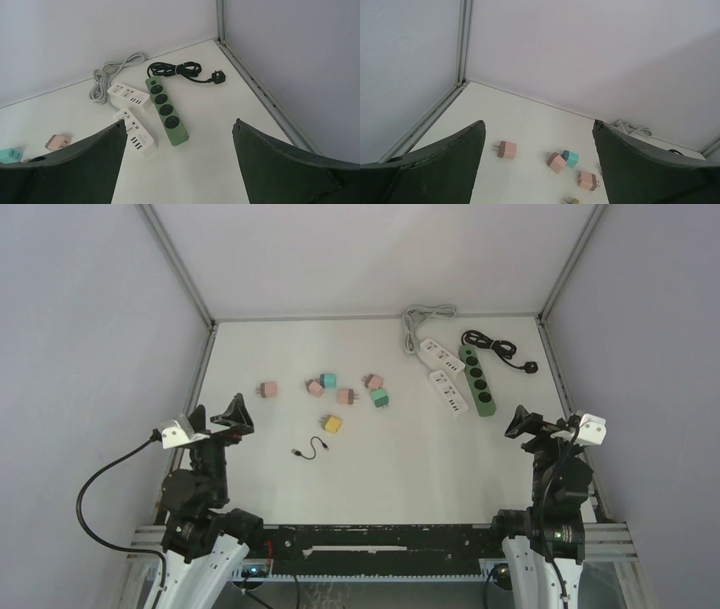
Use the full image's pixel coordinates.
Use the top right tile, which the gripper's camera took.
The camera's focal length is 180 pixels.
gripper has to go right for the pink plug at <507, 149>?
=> No.
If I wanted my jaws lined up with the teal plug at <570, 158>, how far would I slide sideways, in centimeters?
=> 8.8 cm right.
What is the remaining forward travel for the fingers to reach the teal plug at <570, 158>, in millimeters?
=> Approx. 128 mm.
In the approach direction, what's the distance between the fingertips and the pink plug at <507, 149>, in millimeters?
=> Approx. 134 mm.
